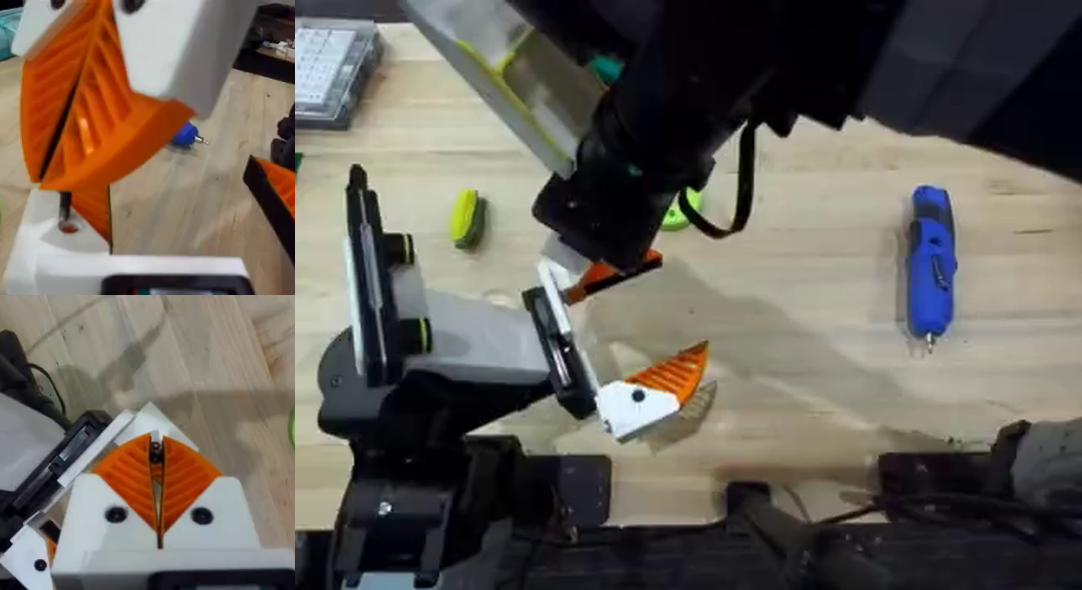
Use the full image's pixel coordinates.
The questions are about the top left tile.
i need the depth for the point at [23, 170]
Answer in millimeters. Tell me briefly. 395 millimetres or so.
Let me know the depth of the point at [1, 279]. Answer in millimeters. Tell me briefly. That's 269 millimetres.
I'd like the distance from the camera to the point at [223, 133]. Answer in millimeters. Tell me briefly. The depth is 592 millimetres.
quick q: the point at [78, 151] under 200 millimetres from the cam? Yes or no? Yes.
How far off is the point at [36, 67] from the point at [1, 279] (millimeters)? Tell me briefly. roughly 254 millimetres
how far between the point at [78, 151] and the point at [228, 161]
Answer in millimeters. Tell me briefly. I'd say 457 millimetres.
